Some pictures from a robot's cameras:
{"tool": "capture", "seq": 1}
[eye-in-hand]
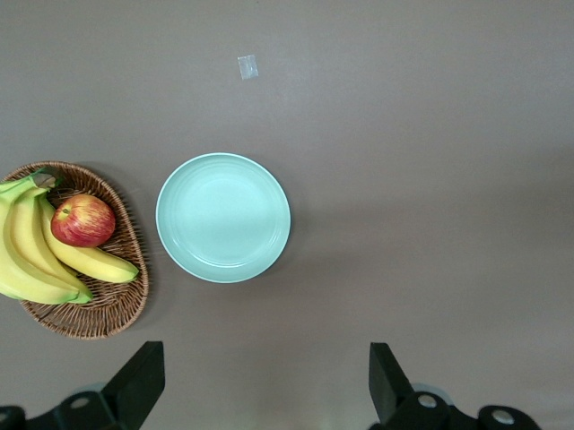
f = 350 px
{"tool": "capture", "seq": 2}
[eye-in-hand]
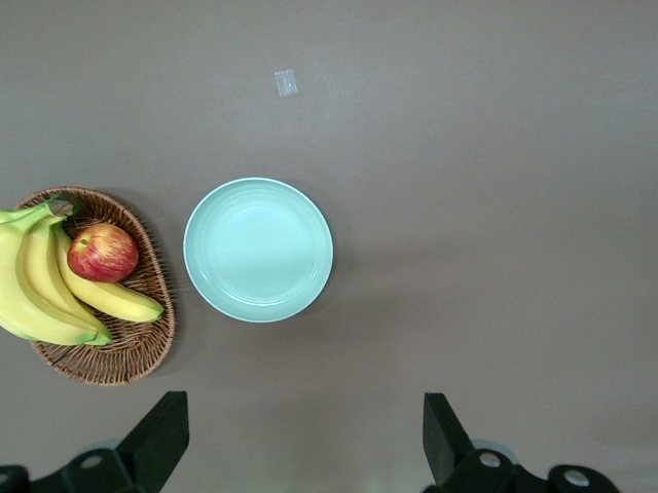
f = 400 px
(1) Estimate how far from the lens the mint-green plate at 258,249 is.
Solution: 54.9 centimeters
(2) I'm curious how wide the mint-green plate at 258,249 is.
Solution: 19.9 centimeters
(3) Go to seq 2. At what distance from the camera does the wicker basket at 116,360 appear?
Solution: 56.7 centimeters
